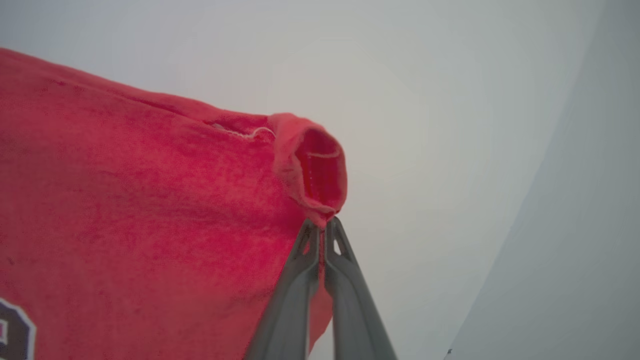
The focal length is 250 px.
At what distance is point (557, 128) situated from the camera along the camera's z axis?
33.5 cm

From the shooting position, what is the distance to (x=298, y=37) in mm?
240
